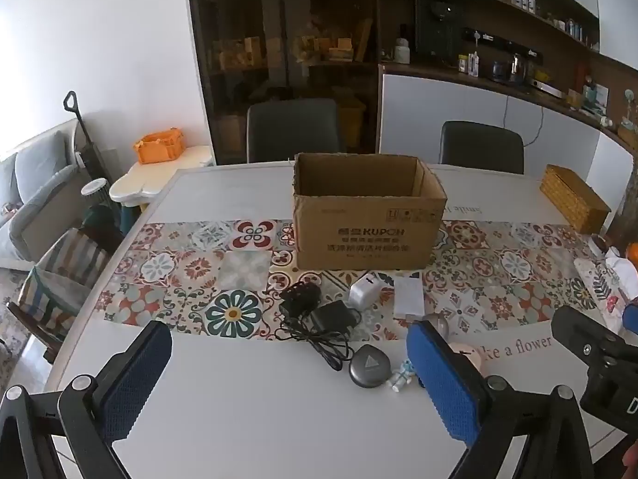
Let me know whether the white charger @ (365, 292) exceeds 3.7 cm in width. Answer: yes
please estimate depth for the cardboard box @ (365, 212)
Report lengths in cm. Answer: roughly 39.8 cm
